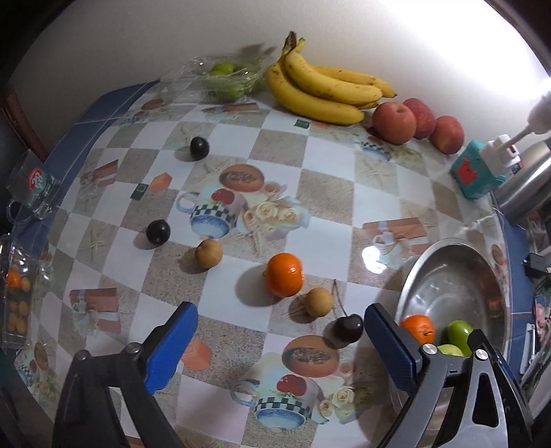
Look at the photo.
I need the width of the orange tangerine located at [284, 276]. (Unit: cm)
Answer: 3.1 centimetres
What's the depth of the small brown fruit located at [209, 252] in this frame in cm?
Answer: 17.8 centimetres
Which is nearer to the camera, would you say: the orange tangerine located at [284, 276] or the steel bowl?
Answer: the orange tangerine
